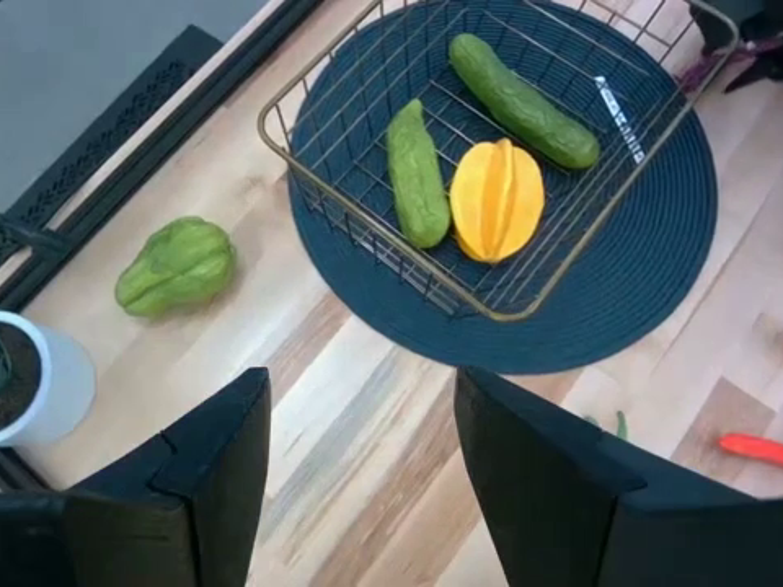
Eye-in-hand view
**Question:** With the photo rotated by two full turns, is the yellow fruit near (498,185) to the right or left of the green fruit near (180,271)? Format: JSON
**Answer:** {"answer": "right"}

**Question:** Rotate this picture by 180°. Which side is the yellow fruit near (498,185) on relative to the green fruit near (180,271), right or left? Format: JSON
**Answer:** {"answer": "left"}

